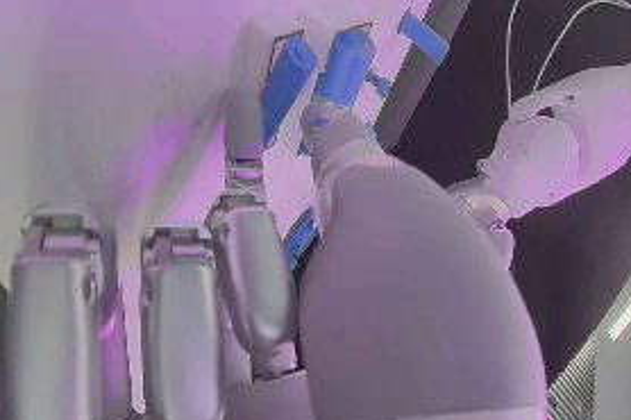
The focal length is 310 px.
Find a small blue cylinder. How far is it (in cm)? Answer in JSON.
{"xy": [341, 82], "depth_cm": 14.2}
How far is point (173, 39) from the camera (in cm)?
8.6
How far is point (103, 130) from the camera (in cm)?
8.2
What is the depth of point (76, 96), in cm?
6.8
